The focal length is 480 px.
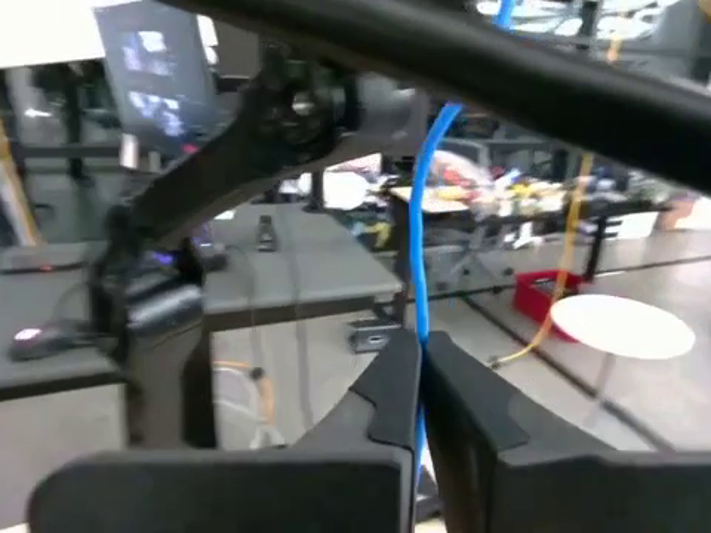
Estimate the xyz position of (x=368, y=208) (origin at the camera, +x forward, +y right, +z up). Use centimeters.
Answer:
(297.9, 8.2, 36.3)

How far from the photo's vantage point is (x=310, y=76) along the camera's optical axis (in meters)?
0.21

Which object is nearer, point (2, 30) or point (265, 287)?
point (265, 287)

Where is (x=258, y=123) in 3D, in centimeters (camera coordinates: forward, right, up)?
(24.4, -4.9, 7.2)

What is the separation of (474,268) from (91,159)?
2674mm

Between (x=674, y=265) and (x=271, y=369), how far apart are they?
3.39 m

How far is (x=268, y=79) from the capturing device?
0.23 m

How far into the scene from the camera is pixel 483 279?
3.37 m

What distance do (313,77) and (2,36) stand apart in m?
3.06

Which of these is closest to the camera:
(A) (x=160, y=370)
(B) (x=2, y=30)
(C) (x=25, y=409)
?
(A) (x=160, y=370)

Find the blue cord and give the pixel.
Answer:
[422,320]

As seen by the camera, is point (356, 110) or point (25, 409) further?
point (25, 409)

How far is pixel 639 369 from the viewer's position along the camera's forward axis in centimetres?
239.7

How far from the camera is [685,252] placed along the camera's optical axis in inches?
154.88

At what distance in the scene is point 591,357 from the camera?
2.50 metres

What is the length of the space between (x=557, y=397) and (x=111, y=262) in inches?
87.36

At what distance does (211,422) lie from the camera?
86.5 cm

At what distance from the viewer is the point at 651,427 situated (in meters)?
2.00
